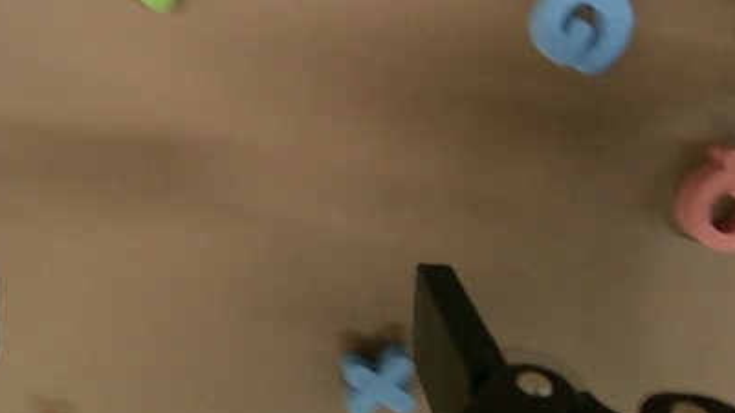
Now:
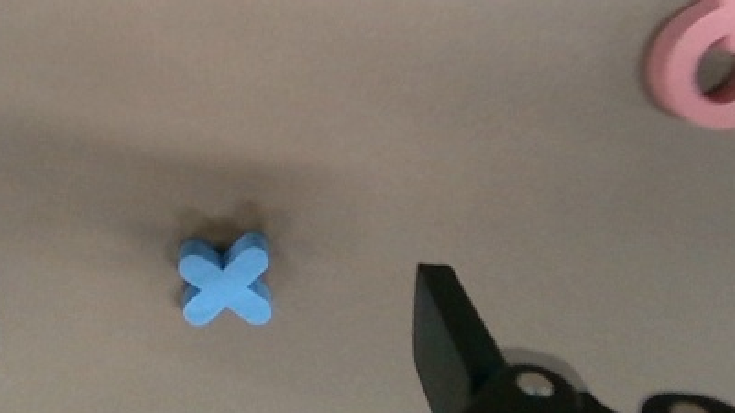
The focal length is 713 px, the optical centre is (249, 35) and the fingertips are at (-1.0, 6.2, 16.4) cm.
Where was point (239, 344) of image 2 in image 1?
out of view
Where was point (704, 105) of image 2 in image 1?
[715, 234]
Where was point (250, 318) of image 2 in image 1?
[399, 410]
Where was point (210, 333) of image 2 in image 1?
out of view
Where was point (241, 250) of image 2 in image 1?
[388, 358]
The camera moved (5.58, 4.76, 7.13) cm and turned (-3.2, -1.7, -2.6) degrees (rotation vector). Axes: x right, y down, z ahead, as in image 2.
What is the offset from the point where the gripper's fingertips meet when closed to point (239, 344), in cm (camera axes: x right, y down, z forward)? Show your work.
In image 1: out of view, so can't triangulate
Depth ~ 20.3 cm
Right of the camera = (x - centre x) * depth / focal length = (239 - 249) * 20.3 / 713 = -0.3 cm
Down from the camera = (y - centre y) * depth / focal length = (344 - 35) * 20.3 / 713 = 8.8 cm
From the fingertips = (right, down, depth) - fingertips = (-0.3, 8.8, 20.3) - (-1.0, 6.2, 16.4) = (0.7, 2.6, 3.9) cm
If I closed now, would that point be between the fingertips? no
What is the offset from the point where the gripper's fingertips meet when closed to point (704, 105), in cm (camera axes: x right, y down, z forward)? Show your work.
In image 1: (715, 234)
Lens distortion: small
Without the rotation = (715, 234) rotated by (3.2, 1.7, 2.6) degrees = (730, 217)
Shift in y = 217 - 105 = 112 px
Pixels from centre = 217 - 35 = 182 px
Depth = (focal length * move down - pixels from centre * move ahead) / shift = (713 * 4.76 - 182 * 7.13) / 112 = (3393.88 - 1297.66) / 112 = 2096.22 / 112 = 18.7 cm
Right of the camera ~ 12.1 cm
Down from the camera ~ 1.9 cm
From the fingertips = (right, down, depth) - fingertips = (12.1, 1.9, 18.7) - (-1.0, 6.2, 16.4) = (13.1, -4.3, 2.3) cm
If I closed now, would that point be between the fingertips? no
